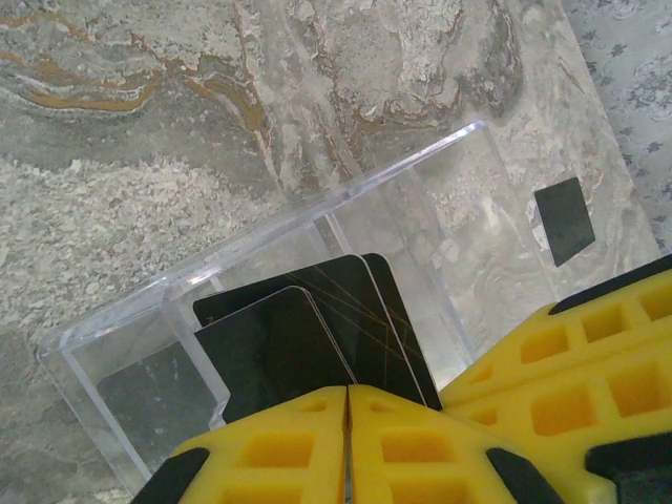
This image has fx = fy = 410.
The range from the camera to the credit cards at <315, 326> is 88 mm.
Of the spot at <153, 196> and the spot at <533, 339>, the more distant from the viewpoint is the spot at <153, 196>.
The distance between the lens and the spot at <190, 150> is 131 mm.
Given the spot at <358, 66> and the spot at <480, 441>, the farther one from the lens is the spot at <358, 66>.
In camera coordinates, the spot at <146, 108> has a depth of 124 mm.
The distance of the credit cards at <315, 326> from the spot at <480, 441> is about 39 mm.
